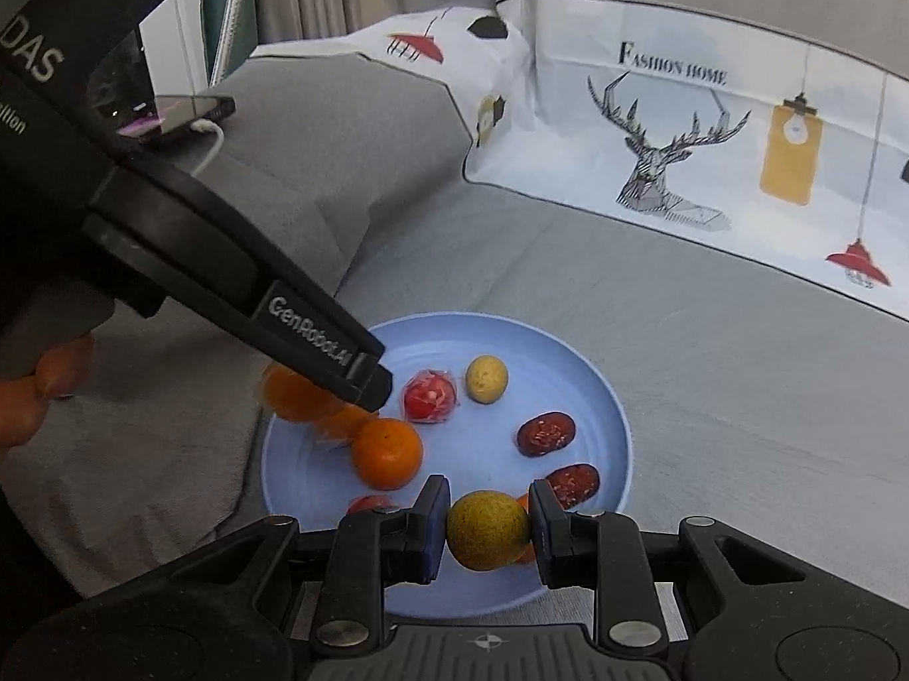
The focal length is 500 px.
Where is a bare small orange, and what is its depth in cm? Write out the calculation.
Position in the image: (385, 451)
Opposite edges: (351, 454), (422, 454)
Size in the image = 422 - 351 = 71 px
Real size ≈ 3.8 cm
Depth = focal length × real size / size in the image = 500 × 3.8 / 71 = 26.8 cm
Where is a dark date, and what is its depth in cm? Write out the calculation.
Position in the image: (547, 433)
Opposite edges: (516, 444), (574, 423)
Size in the image = √((574 - 516)² + (444 - 423)²) = 62 px
Real size ≈ 3.4 cm
Depth = focal length × real size / size in the image = 500 × 3.4 / 62 = 27.4 cm
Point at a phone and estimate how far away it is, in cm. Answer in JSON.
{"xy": [171, 119], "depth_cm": 25.9}
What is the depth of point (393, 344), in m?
0.319
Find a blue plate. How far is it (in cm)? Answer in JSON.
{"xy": [312, 484], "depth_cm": 25.5}
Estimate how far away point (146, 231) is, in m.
0.079
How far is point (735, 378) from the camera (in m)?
0.316
